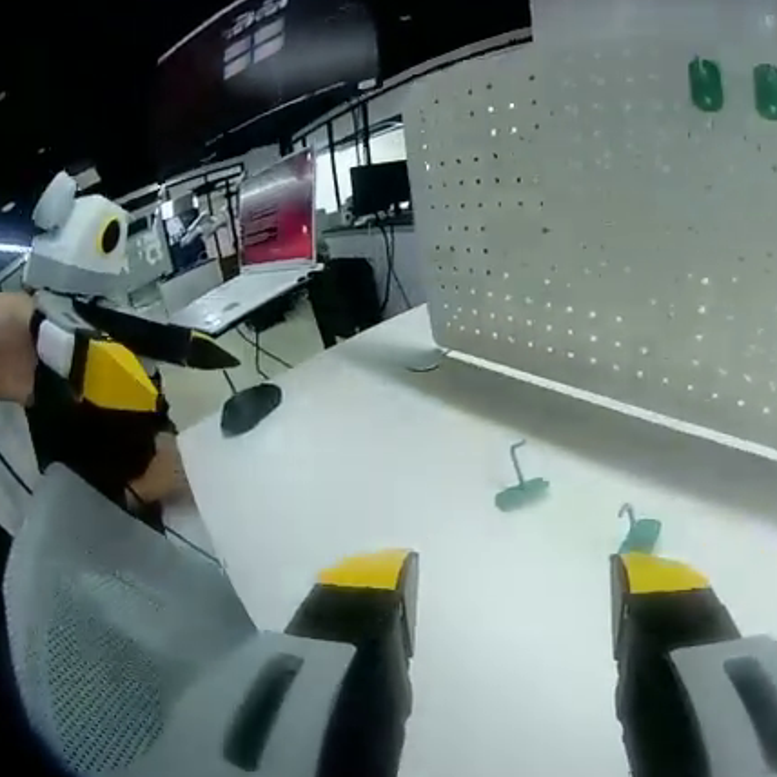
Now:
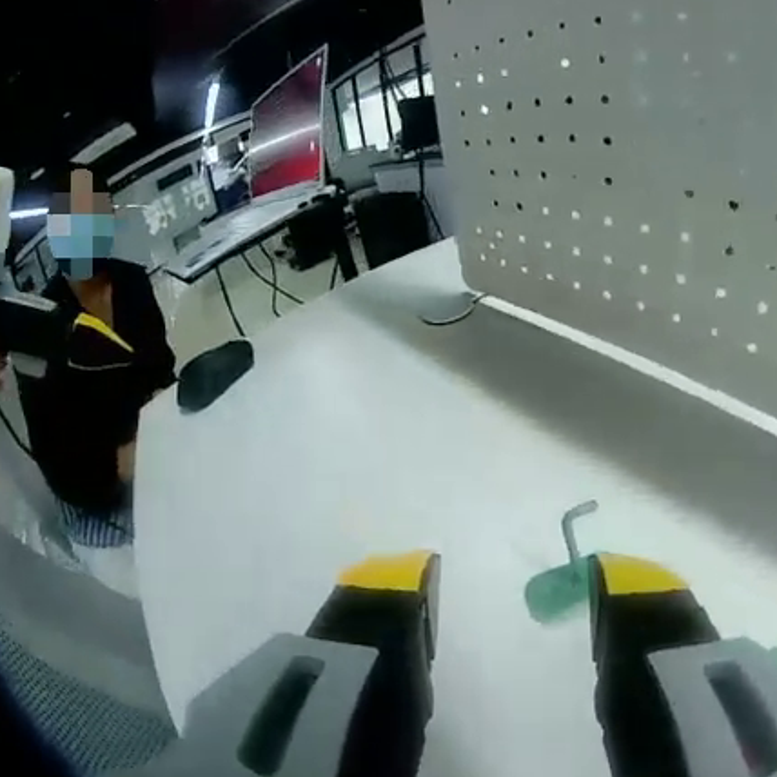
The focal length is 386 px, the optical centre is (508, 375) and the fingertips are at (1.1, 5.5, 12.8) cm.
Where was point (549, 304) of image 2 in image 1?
[501, 355]
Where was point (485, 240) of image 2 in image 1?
[450, 312]
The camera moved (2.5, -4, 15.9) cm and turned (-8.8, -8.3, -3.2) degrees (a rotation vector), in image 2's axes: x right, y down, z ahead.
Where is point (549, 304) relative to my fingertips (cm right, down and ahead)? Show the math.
In image 1: (501, 355)
Lens distortion: too large to triangulate
Depth by eye: about 29.7 cm
Right of the camera = (x - centre x) * depth / focal length = (549 - 508) * 29.7 / 386 = 3.2 cm
Down from the camera = (y - centre y) * depth / focal length = (304 - 375) * 29.7 / 386 = -5.5 cm
Offset = (right, down, depth) - fingertips = (3.2, -5.5, 29.7) - (1.1, 5.5, 12.8) = (2.1, -11.0, 16.9) cm
Would the fingertips close on that exact spot? no
